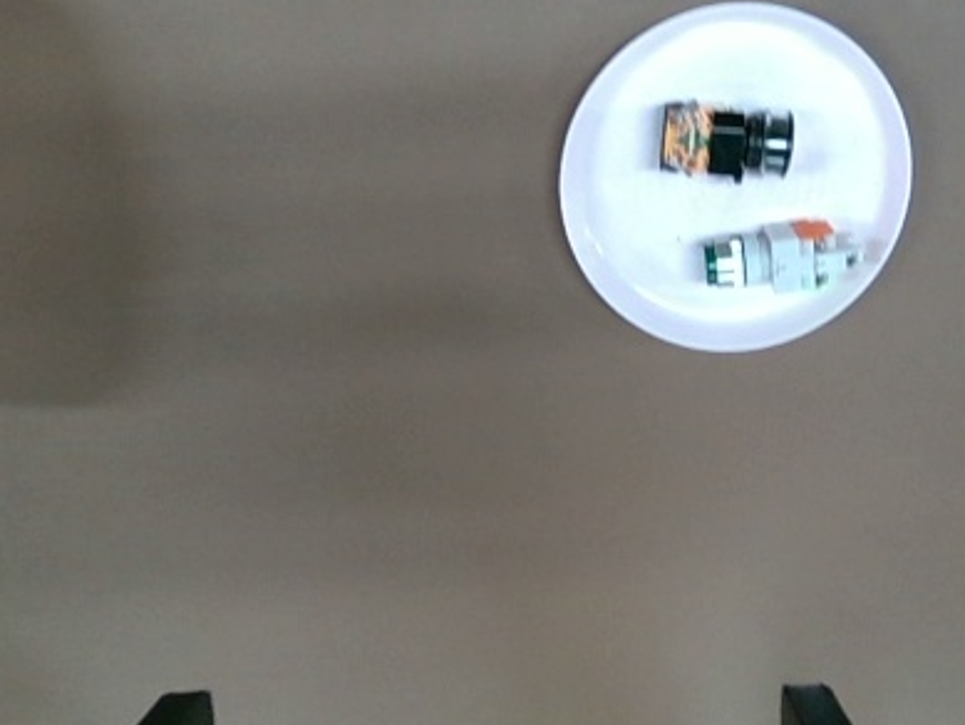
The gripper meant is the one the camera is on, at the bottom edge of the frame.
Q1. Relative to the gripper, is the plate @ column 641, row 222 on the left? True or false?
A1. False.

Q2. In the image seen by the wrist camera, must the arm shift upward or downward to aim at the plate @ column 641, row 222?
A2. Up.

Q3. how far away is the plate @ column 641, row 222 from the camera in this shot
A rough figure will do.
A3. ~53 centimeters.

